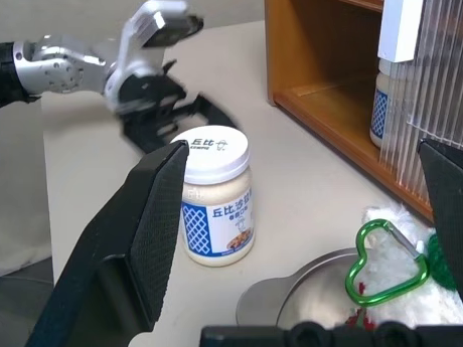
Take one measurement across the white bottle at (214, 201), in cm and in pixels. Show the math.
Actual size ≈ 10.4 cm
Edge pixels: (209, 125), (220, 266)
Size in pixels = √((220 - 209)² + (266 - 125)²) = 141 px
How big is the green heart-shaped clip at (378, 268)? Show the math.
Actual size ≈ 4.1 cm
Edge pixels: (350, 297), (407, 240)
Size in pixels = √((407 - 350)² + (297 - 240)²) = 81 px
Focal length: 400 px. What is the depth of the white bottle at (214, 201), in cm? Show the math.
Depth = focal length × actual size / size in pixels = 400 × 10.4 / 141 = 29.5 cm
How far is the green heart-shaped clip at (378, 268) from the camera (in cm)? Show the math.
Depth = focal length × actual size / size in pixels = 400 × 4.1 / 81 = 20.2 cm
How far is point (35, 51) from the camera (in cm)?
39.0
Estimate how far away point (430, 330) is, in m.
0.06
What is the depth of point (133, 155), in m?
0.42
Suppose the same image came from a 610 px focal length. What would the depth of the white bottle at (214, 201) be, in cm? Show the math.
Depth = focal length × actual size / size in pixels = 610 × 10.4 / 141 = 45.0 cm
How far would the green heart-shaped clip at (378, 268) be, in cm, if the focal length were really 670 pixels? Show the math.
Depth = focal length × actual size / size in pixels = 670 × 4.1 / 81 = 33.9 cm
